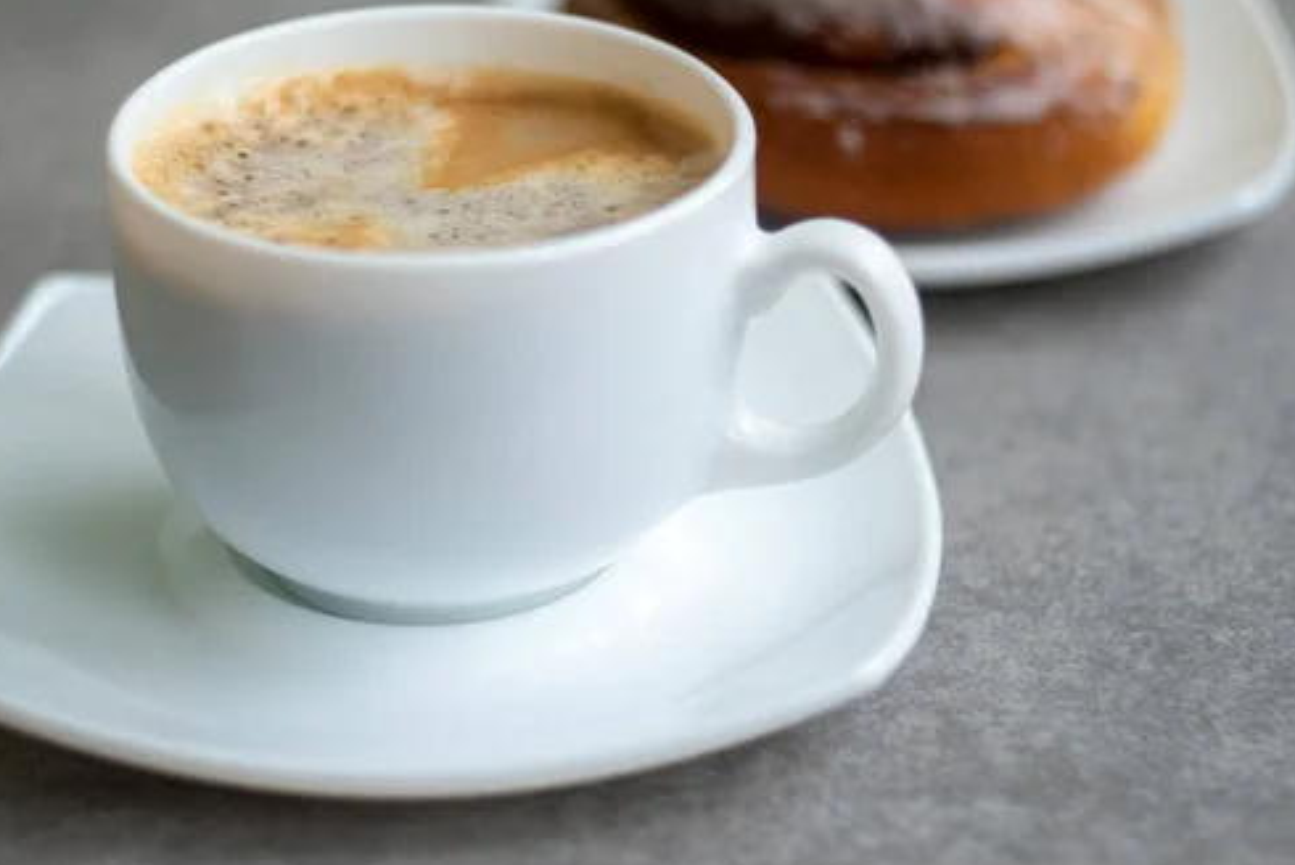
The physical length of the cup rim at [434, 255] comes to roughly 9 cm.
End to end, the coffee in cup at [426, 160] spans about 8 cm.
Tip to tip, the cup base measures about 5 cm.
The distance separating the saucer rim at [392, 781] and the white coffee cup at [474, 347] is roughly 6 cm.
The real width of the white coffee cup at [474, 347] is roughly 8 cm.
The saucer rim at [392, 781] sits 39 cm from the camera.
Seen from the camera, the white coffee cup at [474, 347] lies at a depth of 40 cm.
